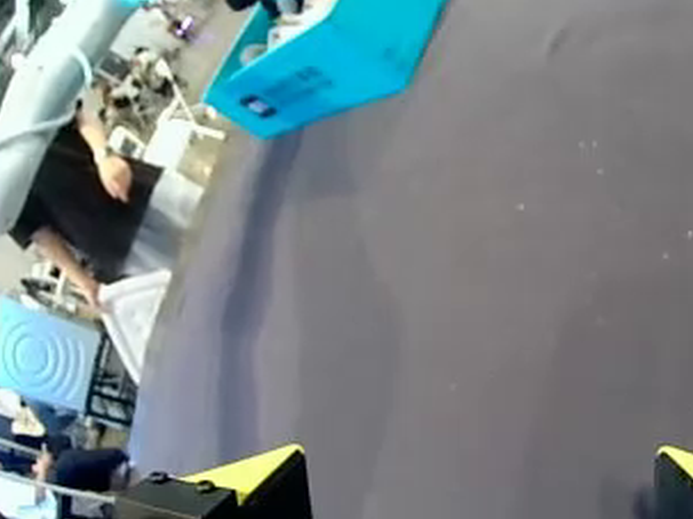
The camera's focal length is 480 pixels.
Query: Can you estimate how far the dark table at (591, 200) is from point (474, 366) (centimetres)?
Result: 15.0
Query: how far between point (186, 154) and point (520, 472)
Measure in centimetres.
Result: 191.9
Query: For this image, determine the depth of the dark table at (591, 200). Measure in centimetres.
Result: 31.0
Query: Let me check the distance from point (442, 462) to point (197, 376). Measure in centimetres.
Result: 48.0
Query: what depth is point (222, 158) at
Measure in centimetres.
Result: 99.4
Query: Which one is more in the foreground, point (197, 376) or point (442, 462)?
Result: point (442, 462)
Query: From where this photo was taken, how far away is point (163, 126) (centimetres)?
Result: 190.5
